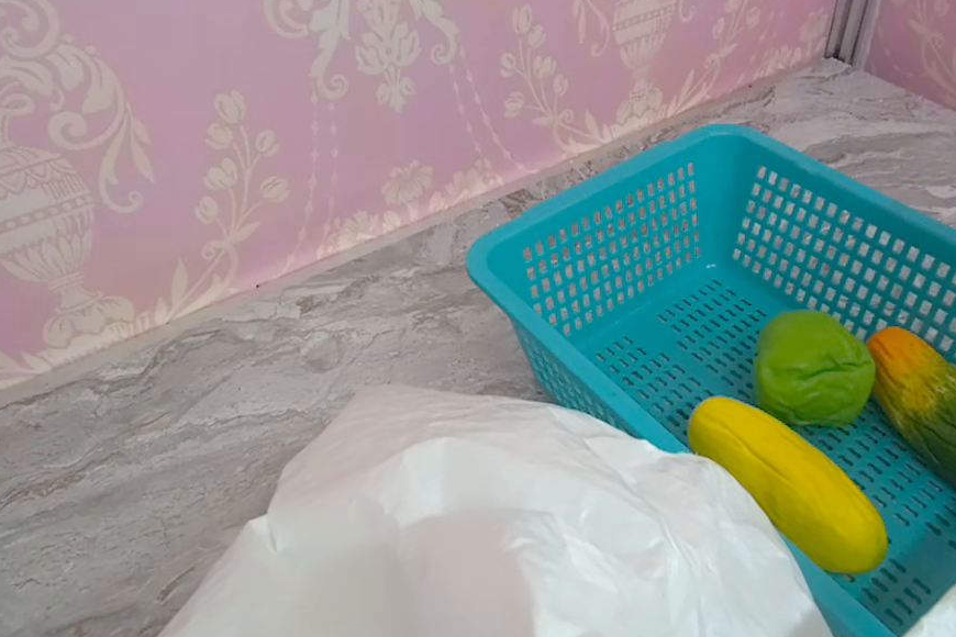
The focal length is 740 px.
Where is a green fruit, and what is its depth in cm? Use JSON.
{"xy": [811, 356], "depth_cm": 46.1}
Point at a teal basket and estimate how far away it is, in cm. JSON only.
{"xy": [642, 274], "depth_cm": 58.1}
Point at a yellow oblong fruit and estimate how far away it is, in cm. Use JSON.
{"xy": [818, 506], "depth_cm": 39.6}
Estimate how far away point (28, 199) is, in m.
0.516
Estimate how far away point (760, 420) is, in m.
0.437
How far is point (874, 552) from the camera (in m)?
0.390
